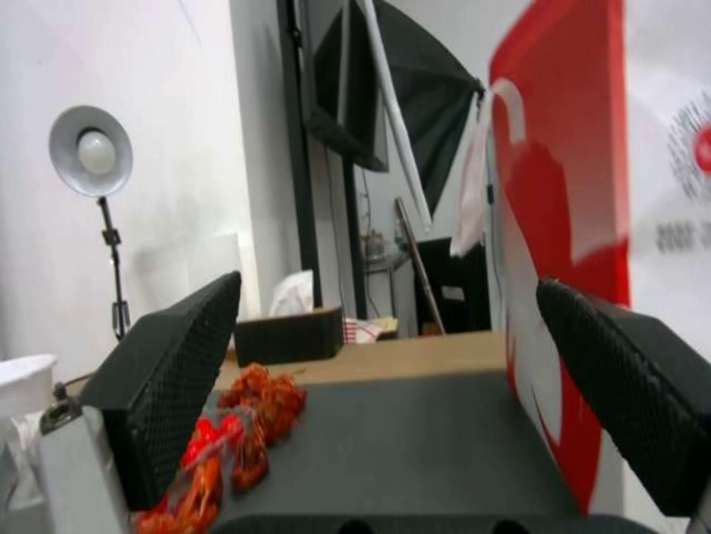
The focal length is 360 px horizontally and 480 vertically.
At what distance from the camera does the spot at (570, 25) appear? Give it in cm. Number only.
22.1
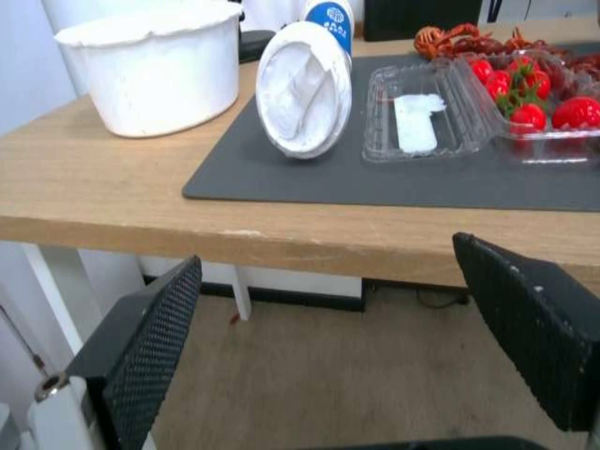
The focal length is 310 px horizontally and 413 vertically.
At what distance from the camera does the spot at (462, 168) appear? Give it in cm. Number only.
25.8
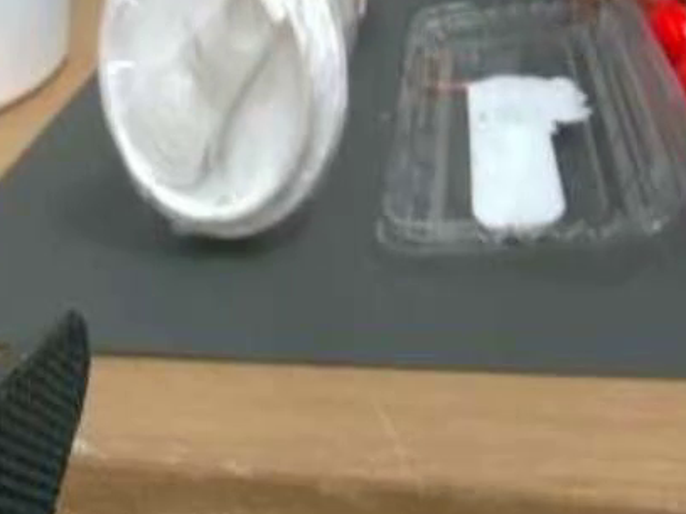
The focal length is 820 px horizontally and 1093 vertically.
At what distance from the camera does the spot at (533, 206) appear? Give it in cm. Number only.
30.2
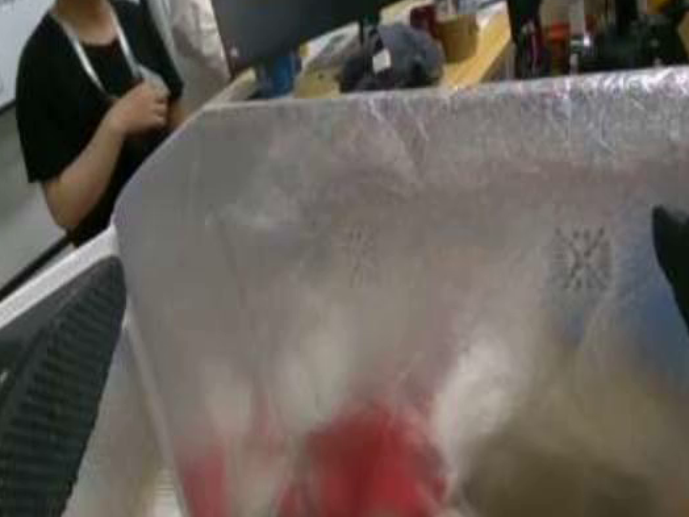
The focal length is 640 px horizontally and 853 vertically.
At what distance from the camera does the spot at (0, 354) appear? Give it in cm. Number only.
9.1
